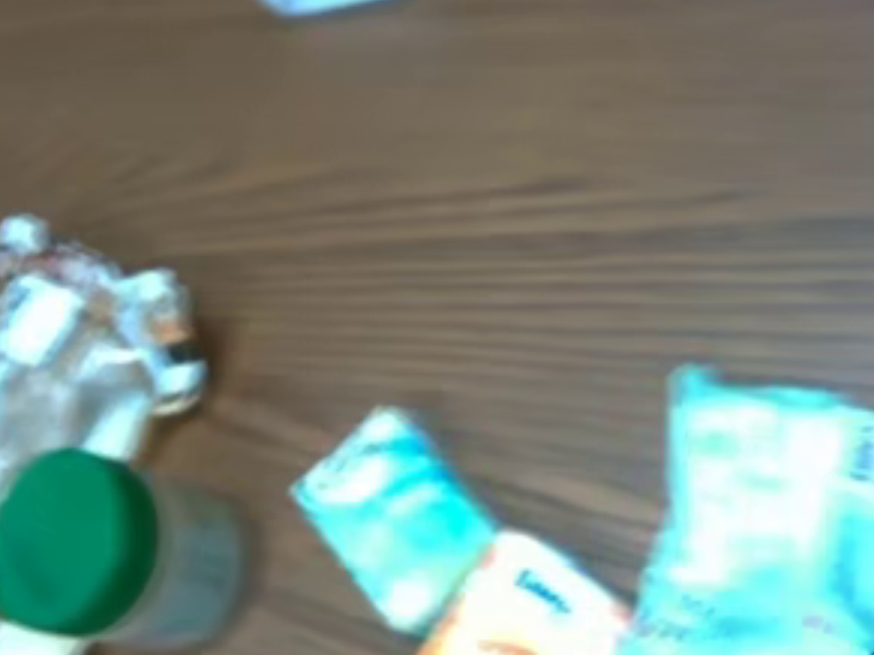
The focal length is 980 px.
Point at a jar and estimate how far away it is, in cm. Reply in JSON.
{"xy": [115, 539], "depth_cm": 33.5}
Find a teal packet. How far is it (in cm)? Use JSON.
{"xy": [803, 473], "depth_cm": 30.1}
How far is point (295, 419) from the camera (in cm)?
42.2
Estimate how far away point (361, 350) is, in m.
0.42
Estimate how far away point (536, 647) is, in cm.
31.4
